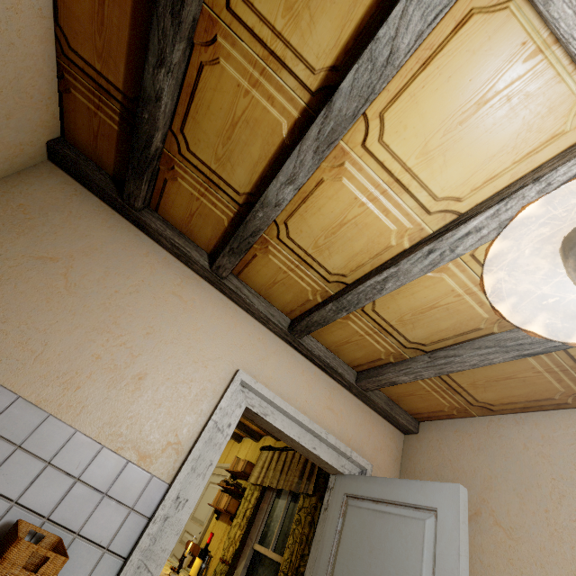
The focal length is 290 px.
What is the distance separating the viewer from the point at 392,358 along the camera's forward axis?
246cm

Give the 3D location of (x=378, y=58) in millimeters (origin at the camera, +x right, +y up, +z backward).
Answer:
(344, 876, -1097)

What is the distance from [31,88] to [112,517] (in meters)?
2.58

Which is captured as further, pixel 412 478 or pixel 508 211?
pixel 412 478

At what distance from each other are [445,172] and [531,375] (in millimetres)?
1618

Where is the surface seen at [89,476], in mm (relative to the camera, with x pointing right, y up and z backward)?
(-1118, -1063, -1623)

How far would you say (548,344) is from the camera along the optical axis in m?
1.65

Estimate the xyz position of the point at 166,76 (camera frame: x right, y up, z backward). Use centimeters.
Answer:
(-61, 107, -146)

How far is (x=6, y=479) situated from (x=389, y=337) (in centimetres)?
245

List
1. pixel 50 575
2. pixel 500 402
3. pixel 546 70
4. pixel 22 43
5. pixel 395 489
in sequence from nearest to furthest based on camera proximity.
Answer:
pixel 546 70 → pixel 50 575 → pixel 22 43 → pixel 395 489 → pixel 500 402

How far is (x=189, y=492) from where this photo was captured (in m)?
1.83

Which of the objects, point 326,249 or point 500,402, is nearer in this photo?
point 326,249

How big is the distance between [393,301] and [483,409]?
138 centimetres

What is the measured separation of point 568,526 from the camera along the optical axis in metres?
1.71

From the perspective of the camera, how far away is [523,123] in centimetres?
115

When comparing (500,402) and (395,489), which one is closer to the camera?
(395,489)

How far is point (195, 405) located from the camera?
2070 millimetres

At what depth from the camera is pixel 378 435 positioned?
2.84 meters

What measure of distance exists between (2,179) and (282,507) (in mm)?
4586

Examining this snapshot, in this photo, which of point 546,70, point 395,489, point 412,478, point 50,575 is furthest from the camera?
point 412,478

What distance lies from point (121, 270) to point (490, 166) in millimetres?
2387

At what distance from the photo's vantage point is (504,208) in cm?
127

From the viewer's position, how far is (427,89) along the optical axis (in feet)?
3.91
